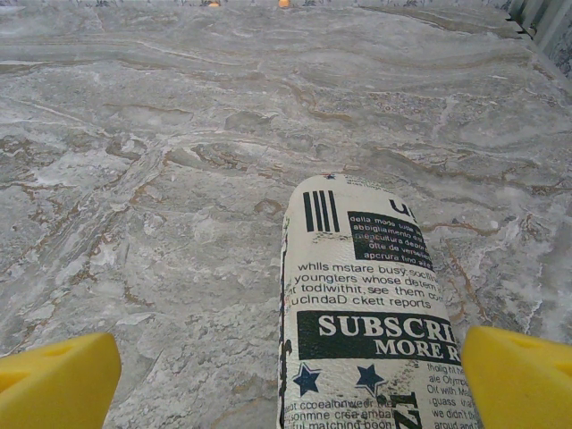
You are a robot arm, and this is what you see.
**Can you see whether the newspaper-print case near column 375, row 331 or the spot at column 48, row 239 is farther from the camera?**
the spot at column 48, row 239

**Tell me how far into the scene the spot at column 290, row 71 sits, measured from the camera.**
28.2 cm

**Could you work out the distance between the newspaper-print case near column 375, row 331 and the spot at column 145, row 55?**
29.2 cm

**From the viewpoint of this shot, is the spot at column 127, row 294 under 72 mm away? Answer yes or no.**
no

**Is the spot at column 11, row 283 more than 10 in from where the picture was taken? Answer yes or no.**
no

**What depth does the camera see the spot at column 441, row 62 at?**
29.3 cm

